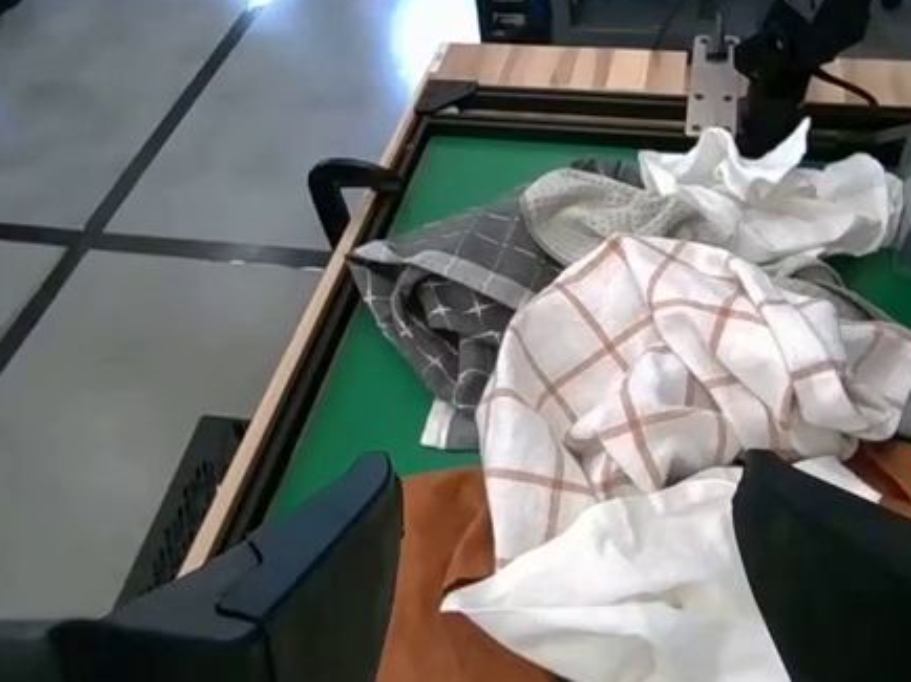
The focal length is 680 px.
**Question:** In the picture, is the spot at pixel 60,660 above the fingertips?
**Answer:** no

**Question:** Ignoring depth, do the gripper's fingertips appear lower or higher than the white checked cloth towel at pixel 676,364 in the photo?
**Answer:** lower

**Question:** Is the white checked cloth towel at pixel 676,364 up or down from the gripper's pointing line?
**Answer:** down

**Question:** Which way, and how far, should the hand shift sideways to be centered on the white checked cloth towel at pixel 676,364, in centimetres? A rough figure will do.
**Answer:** right: 10

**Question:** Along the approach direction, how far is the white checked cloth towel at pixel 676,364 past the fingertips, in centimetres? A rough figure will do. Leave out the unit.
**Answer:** 33

